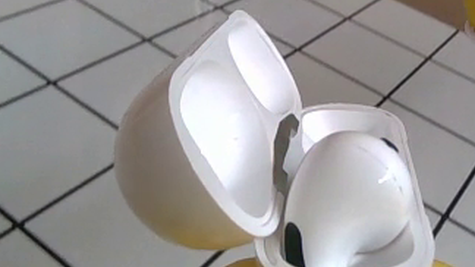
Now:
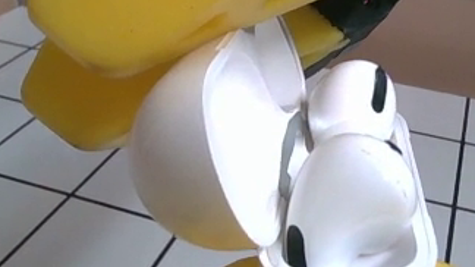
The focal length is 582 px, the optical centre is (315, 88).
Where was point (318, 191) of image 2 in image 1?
moved
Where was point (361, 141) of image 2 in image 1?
moved
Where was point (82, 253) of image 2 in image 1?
hidden
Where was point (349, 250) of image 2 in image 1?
moved
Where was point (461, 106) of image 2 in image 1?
out of view
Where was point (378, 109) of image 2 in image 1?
moved
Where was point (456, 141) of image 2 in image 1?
out of view
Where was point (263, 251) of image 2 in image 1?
on the gripper
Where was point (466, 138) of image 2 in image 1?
out of view
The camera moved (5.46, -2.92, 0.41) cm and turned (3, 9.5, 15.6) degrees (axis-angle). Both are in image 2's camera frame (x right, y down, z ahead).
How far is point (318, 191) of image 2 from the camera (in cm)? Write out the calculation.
Match in image 1: it moved, so can't triangulate
Estimated depth ≈ 6.5 cm
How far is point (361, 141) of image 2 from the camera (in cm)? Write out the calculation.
Match in image 1: it moved, so can't triangulate
Estimated depth ≈ 6.7 cm
